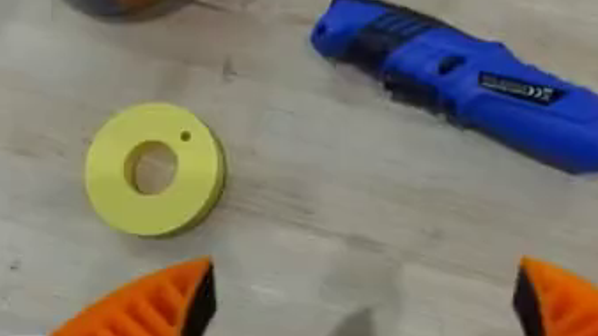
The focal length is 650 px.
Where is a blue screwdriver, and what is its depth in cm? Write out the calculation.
Pixel: (448, 71)
Endpoints: (476, 127), (509, 51)
Size in pixels = √((509 - 476)² + (127 - 51)²) = 83 px
Real size ≈ 5.1 cm
Distance = focal length · real size / size in pixels = 650 · 5.1 / 83 = 39.9 cm
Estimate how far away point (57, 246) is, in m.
0.439
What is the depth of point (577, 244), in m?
0.412
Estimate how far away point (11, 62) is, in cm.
46.4
